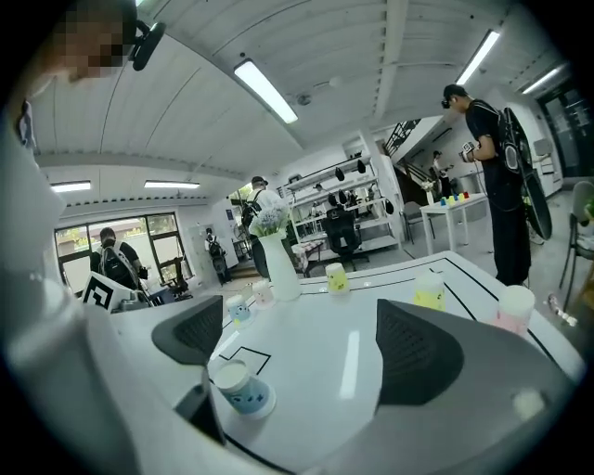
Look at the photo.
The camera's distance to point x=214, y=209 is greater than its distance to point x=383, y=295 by 4.7 meters.
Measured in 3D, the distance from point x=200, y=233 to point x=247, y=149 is 2.7 meters.
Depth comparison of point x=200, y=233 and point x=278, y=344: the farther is point x=200, y=233.
